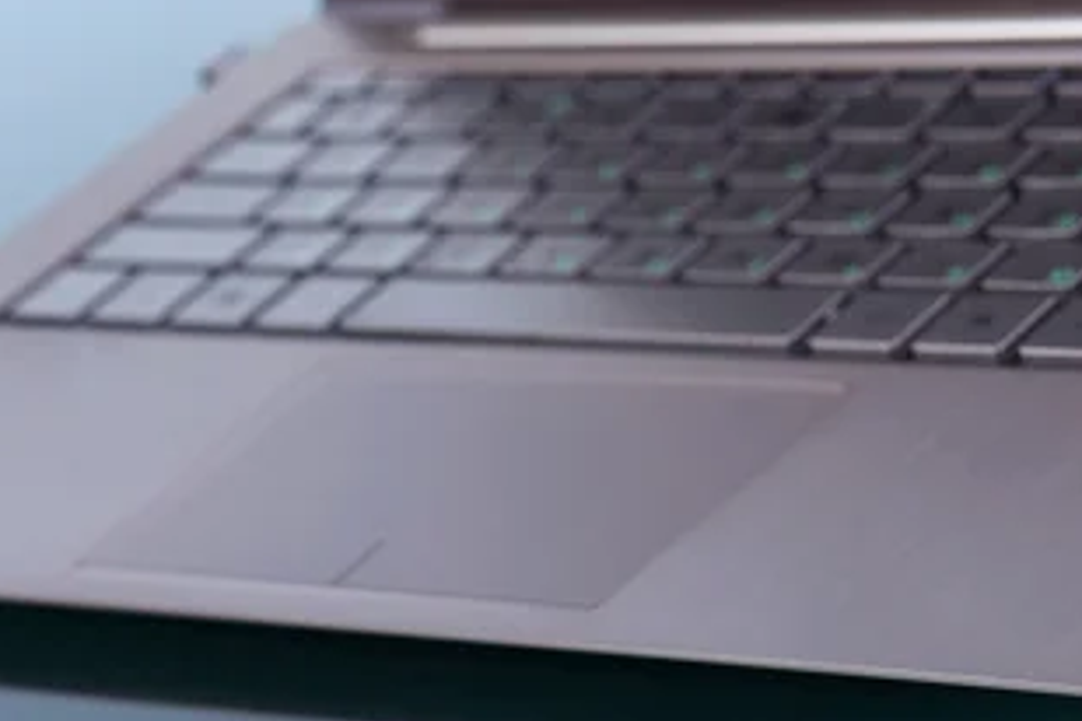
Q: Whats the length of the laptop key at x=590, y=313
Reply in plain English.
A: I'd put the laptop key at x=590, y=313 at 3.3 in.
